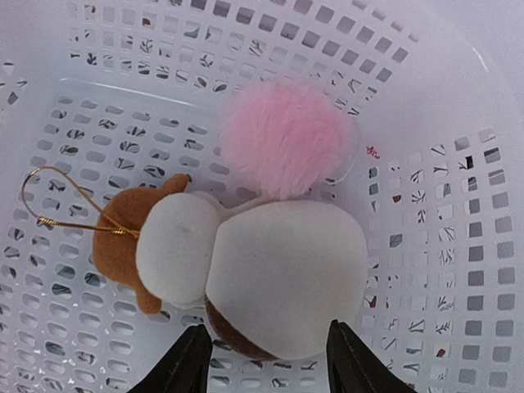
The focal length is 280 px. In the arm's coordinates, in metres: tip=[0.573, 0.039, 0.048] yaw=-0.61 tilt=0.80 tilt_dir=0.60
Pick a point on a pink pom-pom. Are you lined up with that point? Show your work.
Pink pom-pom: pixel (284, 137)
Spot straight below the gripper: (256, 332)
Error right in the image ≈ 0.005 m
Error up in the image ≈ 0.075 m
Image right, in the arm's axes = (cos(yaw), sin(yaw)) = (cos(-0.61), sin(-0.61)) = (0.820, -0.573)
Image up, in the arm's axes = (-sin(yaw), cos(yaw)) = (0.573, 0.820)
Move = error right × image right + error up × image up = 0.005 × (0.820, -0.573) + 0.075 × (0.573, 0.820) = (0.047, 0.059) m
New position = tip + move = (0.573, 0.039) + (0.047, 0.059) = (0.620, 0.098) m
Distance to move = √(0.047² + 0.059²) = 0.075 m
Lined up (within 0.02 m)? 0.075 ≥ 0.02, so no
